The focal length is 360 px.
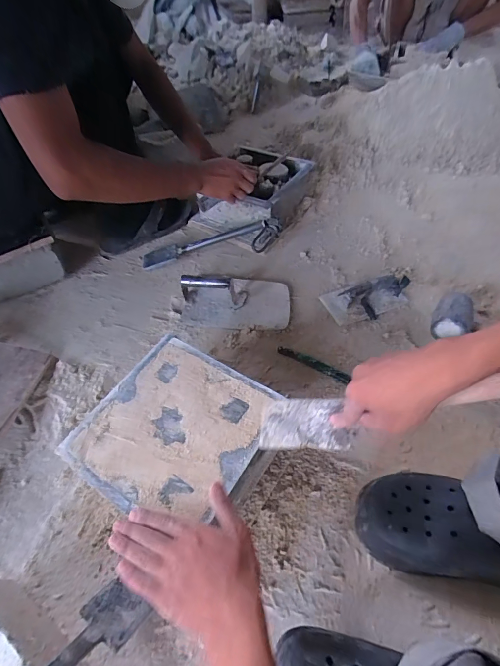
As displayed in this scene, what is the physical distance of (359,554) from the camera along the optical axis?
486 millimetres

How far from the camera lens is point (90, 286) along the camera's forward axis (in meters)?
0.844

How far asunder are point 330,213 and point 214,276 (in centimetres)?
38.5

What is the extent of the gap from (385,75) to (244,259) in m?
0.997

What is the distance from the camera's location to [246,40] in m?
1.533

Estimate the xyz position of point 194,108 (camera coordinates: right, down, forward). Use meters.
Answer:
(-0.201, -0.812, 1.301)

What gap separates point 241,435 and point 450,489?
0.277 metres

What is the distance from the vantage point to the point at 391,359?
0.359 meters

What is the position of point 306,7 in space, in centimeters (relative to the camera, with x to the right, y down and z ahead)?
(29.3, -170.1, 188.0)

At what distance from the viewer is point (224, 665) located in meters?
0.276

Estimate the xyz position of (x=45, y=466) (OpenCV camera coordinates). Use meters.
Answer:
(-0.338, 0.222, 0.596)

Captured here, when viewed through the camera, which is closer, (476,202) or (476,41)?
(476,202)

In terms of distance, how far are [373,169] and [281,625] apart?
44.97 inches

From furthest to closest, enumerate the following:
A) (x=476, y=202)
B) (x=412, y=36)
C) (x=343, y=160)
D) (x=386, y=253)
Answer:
(x=412, y=36) → (x=343, y=160) → (x=476, y=202) → (x=386, y=253)

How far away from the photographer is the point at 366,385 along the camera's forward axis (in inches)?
14.16

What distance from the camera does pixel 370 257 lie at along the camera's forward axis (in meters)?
0.879

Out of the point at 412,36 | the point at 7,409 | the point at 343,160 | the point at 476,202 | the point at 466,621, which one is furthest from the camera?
the point at 412,36

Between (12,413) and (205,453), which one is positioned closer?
(205,453)

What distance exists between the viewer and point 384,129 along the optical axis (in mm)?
1181

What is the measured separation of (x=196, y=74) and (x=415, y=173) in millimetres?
983

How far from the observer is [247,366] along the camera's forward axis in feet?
2.265

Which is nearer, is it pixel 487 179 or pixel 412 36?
pixel 487 179

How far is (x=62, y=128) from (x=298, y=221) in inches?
23.01
